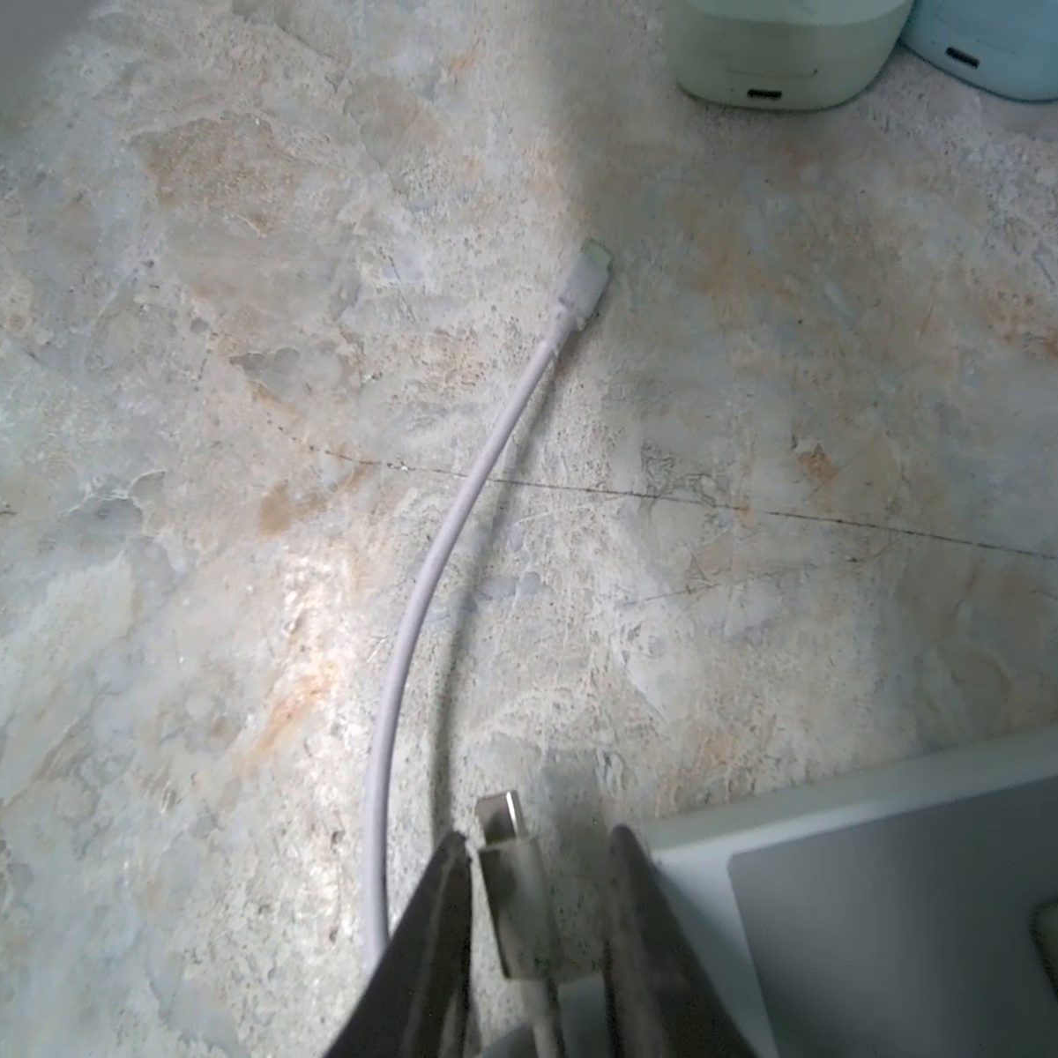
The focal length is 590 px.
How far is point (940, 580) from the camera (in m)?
0.121
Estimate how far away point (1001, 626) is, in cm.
11.8
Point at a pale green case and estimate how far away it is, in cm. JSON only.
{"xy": [786, 55], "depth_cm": 14.5}
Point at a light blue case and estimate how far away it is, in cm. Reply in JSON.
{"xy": [1033, 46], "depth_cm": 14.0}
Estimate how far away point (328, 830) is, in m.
0.121
